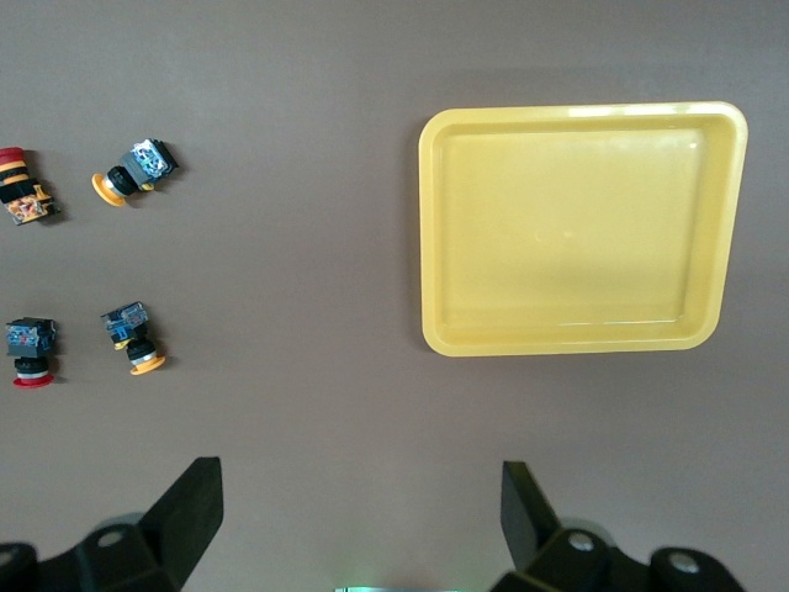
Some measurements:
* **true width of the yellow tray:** 13 inches
